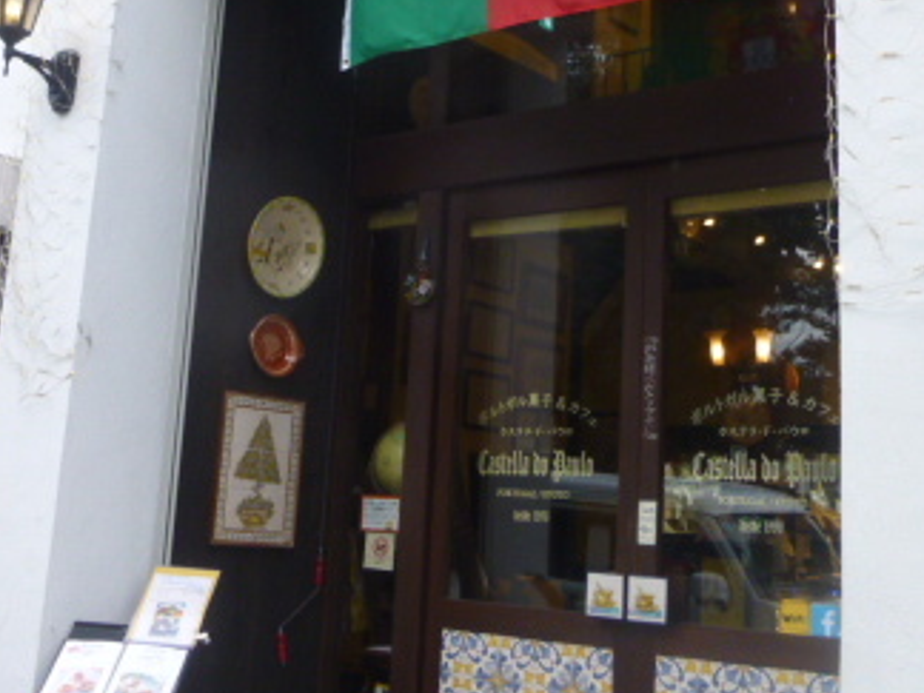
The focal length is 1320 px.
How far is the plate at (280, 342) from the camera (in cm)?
504.7
